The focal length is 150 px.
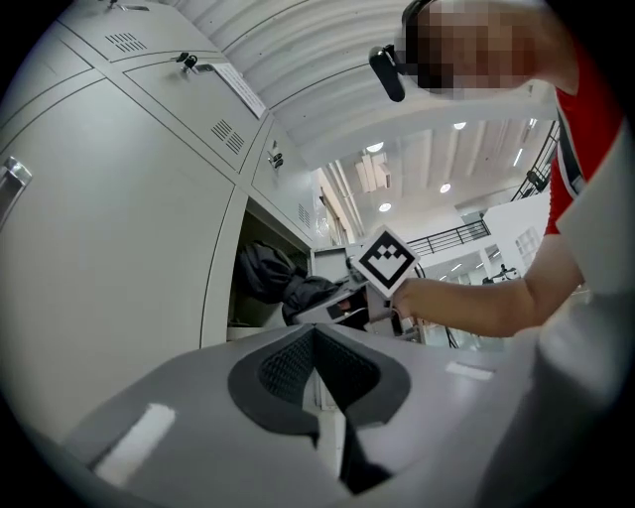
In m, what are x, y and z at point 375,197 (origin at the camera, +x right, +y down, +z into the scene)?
(2.313, -2.170, 5.487)

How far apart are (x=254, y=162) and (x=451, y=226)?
740.8 centimetres

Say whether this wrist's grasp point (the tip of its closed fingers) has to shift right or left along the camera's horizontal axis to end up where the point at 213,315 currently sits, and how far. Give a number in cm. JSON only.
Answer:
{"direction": "left", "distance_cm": 12.1}

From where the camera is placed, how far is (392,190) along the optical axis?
5179 millimetres

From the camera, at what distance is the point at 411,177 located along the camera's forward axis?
15.130 feet

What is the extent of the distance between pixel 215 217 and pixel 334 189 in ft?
16.485

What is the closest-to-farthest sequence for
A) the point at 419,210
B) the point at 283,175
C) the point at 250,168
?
the point at 250,168, the point at 283,175, the point at 419,210

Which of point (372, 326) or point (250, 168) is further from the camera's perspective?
point (250, 168)

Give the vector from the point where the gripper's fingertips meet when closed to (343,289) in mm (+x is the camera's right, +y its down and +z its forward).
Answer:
(31, -1, 101)

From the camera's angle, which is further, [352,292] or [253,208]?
[253,208]

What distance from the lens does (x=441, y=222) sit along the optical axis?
5.158m

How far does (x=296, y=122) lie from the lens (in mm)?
1256

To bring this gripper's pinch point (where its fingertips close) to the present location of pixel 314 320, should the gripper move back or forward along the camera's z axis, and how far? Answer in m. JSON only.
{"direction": "forward", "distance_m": 0.089}

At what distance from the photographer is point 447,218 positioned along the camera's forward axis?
5.039 m

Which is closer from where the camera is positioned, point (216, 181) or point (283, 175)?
point (216, 181)

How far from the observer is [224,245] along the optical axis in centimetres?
17.6

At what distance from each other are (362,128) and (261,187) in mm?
1501

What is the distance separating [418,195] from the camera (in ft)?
18.130

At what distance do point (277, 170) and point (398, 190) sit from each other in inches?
244.97

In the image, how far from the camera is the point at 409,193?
527.3cm

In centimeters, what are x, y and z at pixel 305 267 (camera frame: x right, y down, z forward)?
(-3.5, 4.4, 44.5)

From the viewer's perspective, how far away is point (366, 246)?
0.177m

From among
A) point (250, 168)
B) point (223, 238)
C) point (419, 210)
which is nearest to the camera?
point (223, 238)

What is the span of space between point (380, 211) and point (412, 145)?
118.94 inches

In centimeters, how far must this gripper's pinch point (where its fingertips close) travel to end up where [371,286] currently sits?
8.8

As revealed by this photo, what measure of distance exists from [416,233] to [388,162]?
3.131 metres

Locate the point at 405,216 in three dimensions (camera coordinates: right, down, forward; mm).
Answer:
(3835, -1567, 5854)
